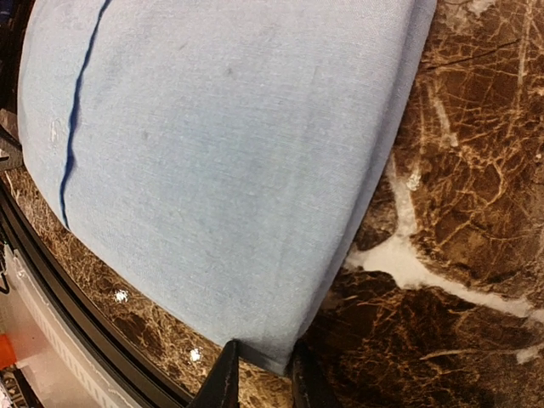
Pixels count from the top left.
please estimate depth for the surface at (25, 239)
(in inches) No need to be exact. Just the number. 9
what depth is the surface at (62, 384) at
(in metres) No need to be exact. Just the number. 0.24
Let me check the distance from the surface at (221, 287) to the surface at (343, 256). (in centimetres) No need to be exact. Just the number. 4
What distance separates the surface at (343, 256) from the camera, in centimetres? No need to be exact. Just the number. 8
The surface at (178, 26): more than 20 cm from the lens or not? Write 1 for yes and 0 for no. 0
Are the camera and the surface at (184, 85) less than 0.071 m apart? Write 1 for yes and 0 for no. 0
